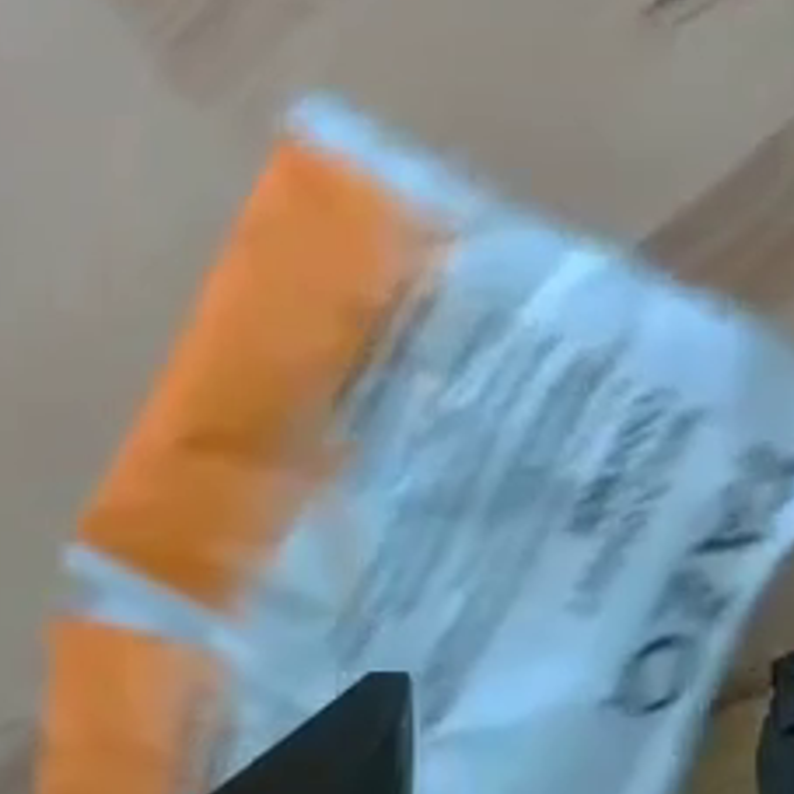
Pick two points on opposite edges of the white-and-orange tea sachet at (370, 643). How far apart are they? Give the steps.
Real span ~ 8.1 cm
Opposite edges: (73, 541), (692, 755)
Span in the image = sqrt((692 - 73)**2 + (755 - 541)**2) = 655 px
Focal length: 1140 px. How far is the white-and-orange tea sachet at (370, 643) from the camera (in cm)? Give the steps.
Distance = focal length * real span / span in the image = 1140 * 8.1 / 655 = 14.1 cm
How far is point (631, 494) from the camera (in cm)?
12.9
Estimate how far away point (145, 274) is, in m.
0.138
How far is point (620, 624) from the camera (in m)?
0.131
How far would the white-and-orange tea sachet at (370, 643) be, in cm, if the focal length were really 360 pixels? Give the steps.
Distance = focal length * real span / span in the image = 360 * 8.1 / 655 = 4.5 cm
